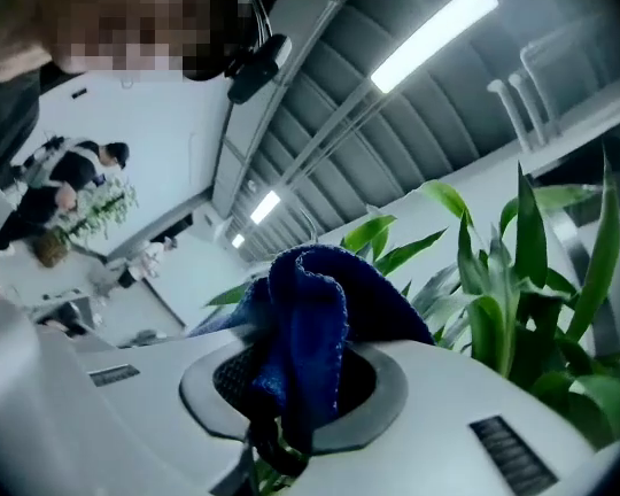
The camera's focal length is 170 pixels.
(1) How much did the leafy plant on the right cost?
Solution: The photo doesn't show what the plant cost, so I can't tell.
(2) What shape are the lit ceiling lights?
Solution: They are long, straight bars.
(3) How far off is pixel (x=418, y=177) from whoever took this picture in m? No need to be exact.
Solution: 1.6 m
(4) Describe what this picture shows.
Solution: A tilted indoor view shows a bunched blue cloth at an opening in a pale surface, with green leafy plants to the right, people to the left and lit bar lights on a ribbed ceiling.
